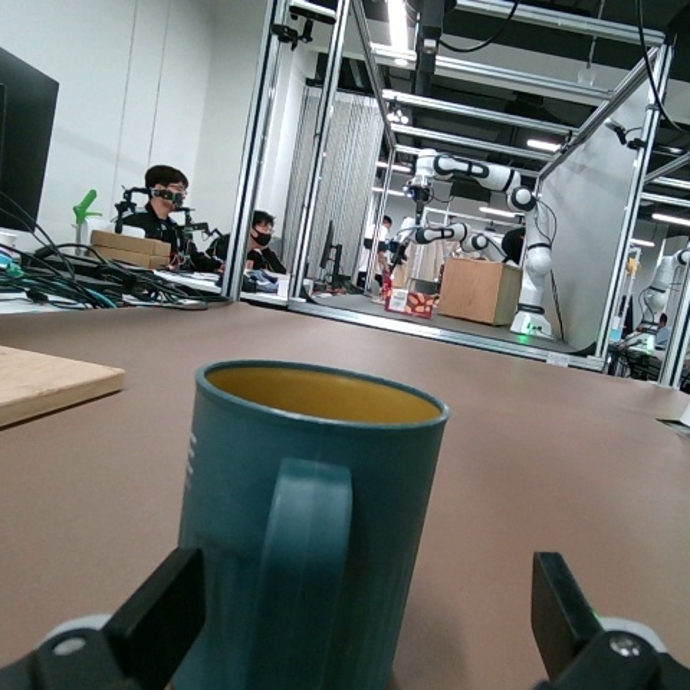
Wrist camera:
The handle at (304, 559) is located 49mm from the end effector's fingertips.
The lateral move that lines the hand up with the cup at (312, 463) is 12mm to the left.
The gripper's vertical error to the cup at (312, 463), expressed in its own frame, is 37mm up.
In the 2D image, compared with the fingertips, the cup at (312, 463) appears higher.
